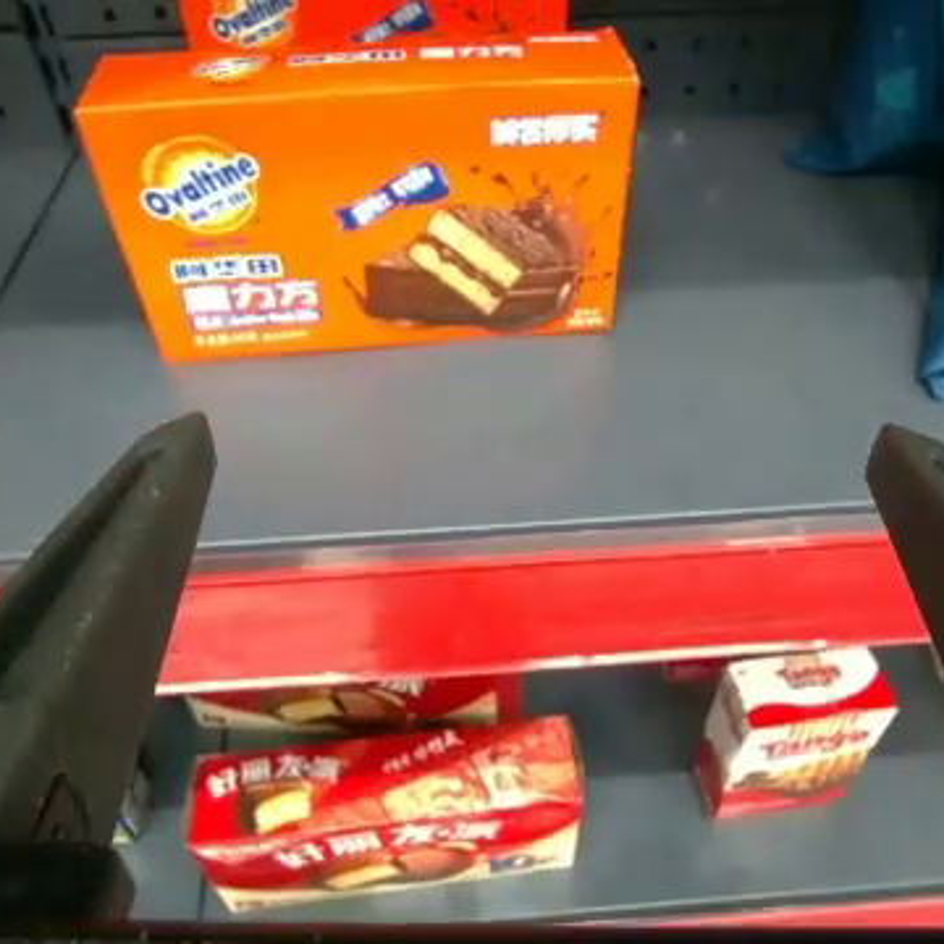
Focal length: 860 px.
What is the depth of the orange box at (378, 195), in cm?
28.4
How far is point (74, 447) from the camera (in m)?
0.298
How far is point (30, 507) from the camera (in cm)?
28.0
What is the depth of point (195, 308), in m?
0.311
